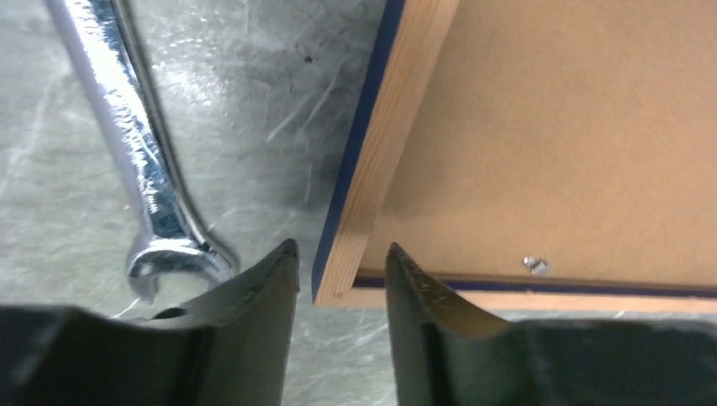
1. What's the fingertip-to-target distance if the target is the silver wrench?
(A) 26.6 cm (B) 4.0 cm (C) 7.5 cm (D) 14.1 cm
C
